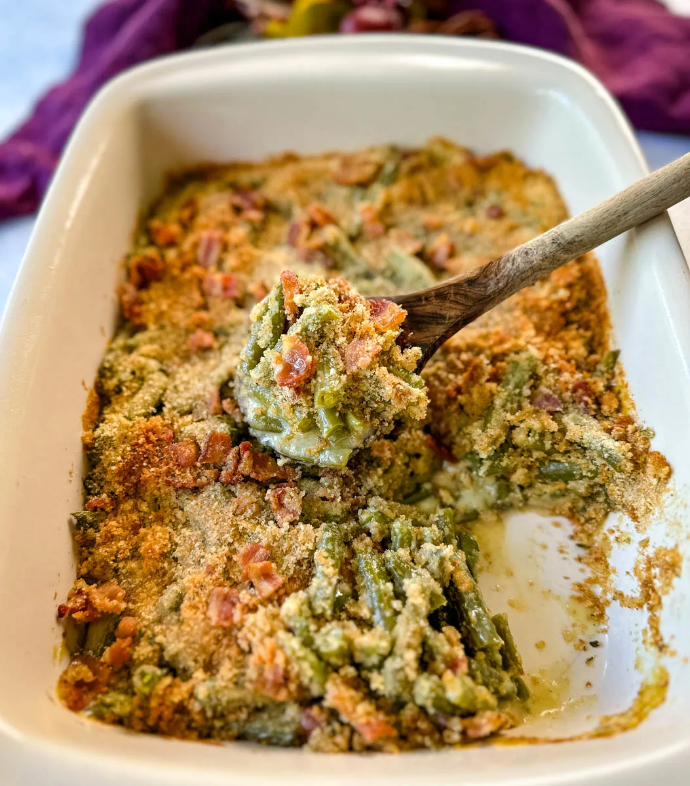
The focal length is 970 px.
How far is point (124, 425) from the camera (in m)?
0.379
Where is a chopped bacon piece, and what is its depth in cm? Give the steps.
Location: (253, 466)
Edges: (225, 463), (299, 472)
Size in the image = √((299 - 225)² + (472 - 463)²) = 75 px
Real size ≈ 2.8 cm
Depth = focal length · real size / size in the image = 970 · 2.8 / 75 = 36.2 cm
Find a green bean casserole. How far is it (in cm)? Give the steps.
Location: (383, 445)
Edges: (199, 737), (477, 157)
Size in the image = √((477 - 199)² + (737 - 157)²) = 643 px
Real size ≈ 24.5 cm
Depth = focal length · real size / size in the image = 970 · 24.5 / 643 = 37.0 cm
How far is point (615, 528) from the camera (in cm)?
37.7
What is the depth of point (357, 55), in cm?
46.7
